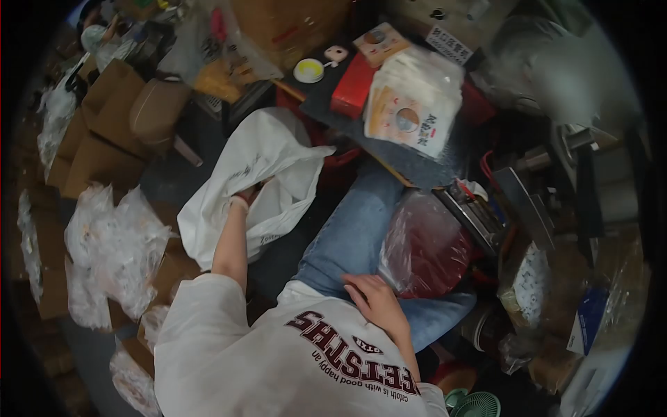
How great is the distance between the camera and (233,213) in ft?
1.469

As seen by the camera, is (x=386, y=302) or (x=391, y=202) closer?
(x=386, y=302)

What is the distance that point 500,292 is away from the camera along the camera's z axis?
33.7 centimetres

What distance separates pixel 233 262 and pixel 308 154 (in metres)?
0.287

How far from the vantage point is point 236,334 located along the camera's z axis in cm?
19.0

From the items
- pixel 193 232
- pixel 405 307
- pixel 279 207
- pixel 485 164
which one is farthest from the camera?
pixel 279 207

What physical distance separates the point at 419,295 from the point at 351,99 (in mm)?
544

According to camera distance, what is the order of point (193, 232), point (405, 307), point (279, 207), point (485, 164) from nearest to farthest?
1. point (485, 164)
2. point (193, 232)
3. point (405, 307)
4. point (279, 207)

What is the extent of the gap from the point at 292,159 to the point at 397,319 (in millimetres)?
403

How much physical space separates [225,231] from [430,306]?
0.549m

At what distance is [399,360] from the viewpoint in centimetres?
25.9

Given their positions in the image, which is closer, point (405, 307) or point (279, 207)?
point (405, 307)

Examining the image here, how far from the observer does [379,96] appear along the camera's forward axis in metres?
0.352

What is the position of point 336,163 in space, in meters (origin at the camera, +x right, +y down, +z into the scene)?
(0.016, -0.160, 0.650)

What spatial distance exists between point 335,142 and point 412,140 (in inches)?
14.06

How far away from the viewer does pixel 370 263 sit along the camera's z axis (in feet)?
1.621

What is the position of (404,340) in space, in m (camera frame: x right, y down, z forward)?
(0.133, 0.228, 0.324)

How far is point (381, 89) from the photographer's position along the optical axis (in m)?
0.344

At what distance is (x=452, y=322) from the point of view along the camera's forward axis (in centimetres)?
48.8

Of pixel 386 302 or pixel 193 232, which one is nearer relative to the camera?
pixel 386 302

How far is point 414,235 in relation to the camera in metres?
0.736

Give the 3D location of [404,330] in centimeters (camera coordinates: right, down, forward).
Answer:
(13.1, 20.6, 32.9)

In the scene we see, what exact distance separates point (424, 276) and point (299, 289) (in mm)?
390
